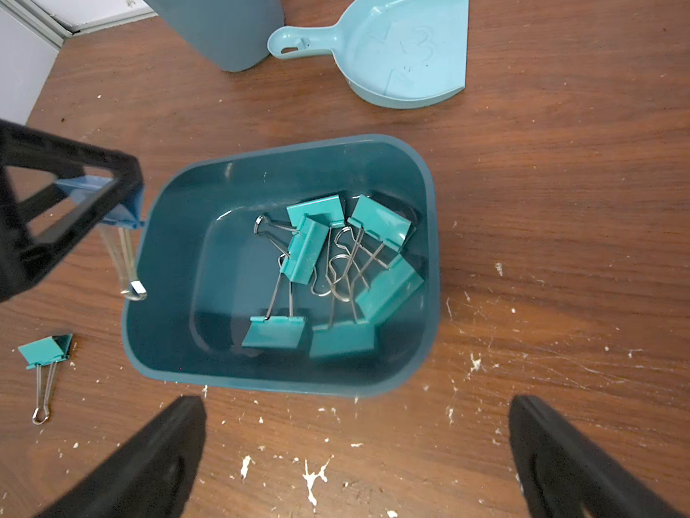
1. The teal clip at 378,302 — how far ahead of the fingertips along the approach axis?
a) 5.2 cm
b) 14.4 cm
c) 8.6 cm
b
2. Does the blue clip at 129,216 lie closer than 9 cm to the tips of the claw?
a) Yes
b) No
b
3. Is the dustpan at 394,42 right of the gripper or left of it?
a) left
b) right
b
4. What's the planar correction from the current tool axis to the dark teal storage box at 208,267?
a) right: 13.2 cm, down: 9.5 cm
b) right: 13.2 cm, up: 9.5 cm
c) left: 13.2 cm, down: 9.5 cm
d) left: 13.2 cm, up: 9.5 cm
c
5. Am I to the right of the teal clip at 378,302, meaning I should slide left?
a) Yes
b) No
b
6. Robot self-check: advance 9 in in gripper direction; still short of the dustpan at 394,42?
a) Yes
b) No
a
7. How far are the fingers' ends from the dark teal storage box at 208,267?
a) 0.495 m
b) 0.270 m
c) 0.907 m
b
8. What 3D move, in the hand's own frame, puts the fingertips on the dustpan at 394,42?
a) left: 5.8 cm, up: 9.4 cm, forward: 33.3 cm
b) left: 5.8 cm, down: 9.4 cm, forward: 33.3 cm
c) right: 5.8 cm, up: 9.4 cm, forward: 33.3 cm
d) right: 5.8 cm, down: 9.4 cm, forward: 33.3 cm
c
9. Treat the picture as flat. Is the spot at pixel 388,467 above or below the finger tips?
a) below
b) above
a
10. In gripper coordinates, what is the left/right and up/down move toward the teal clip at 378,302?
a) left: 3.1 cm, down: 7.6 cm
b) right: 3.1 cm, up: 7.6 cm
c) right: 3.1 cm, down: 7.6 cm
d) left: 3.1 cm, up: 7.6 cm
c
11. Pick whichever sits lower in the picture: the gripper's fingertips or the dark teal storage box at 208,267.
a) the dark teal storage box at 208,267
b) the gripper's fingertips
b
